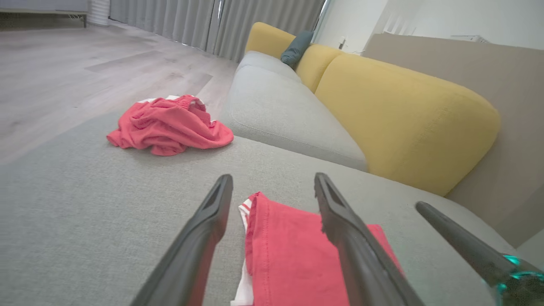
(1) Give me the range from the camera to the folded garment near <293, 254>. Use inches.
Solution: Approximately 8.6 inches.
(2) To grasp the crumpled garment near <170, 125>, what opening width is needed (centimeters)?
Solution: Approximately 9.0 centimeters.
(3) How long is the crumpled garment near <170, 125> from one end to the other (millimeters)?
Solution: Approximately 180 millimeters.
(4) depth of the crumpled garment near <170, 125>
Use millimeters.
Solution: Approximately 311 millimeters.
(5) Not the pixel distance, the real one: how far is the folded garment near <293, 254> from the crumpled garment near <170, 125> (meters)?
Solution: Approximately 0.251 meters.
